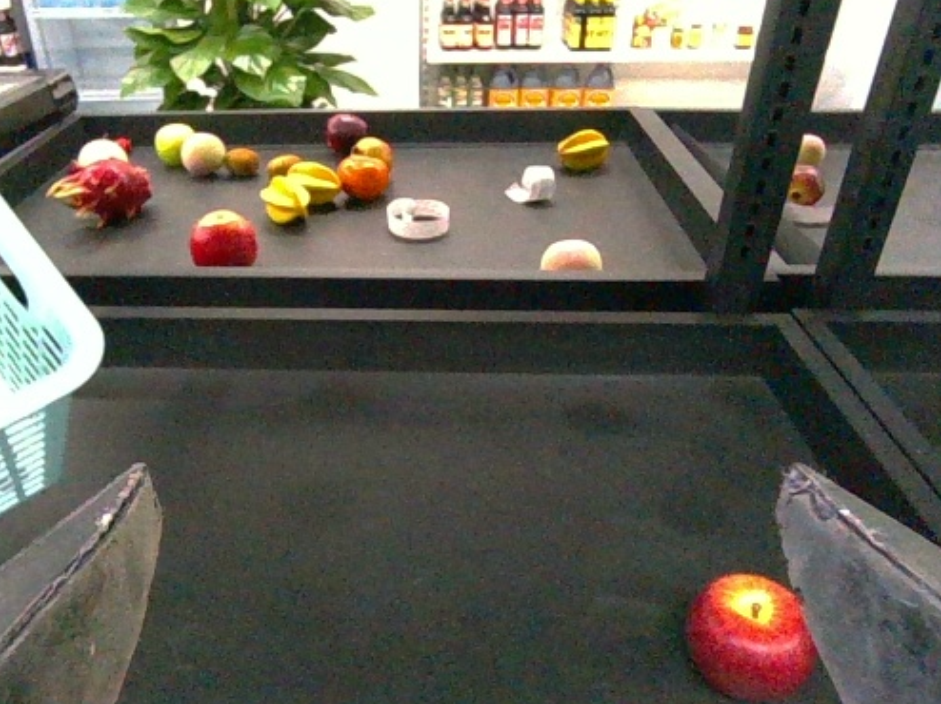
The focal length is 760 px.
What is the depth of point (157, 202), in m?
1.29
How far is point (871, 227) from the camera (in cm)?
80.8
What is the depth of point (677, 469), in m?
0.71
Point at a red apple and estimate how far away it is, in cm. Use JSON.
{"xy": [751, 632], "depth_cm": 49.4}
